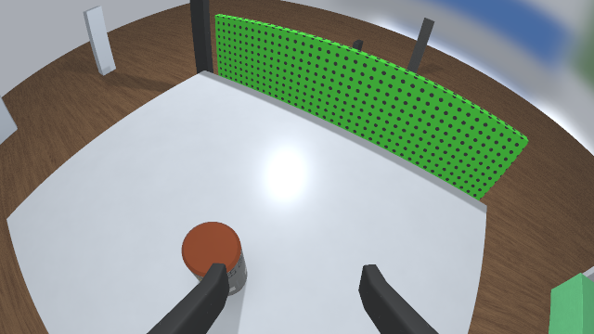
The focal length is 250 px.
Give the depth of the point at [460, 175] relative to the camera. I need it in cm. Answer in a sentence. The point at [460, 175] sits about 57.6 cm away.
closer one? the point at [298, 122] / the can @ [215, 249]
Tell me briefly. Looks like the can @ [215, 249].
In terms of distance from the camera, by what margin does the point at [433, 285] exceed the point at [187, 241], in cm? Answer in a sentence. The gap is 9.2 cm.
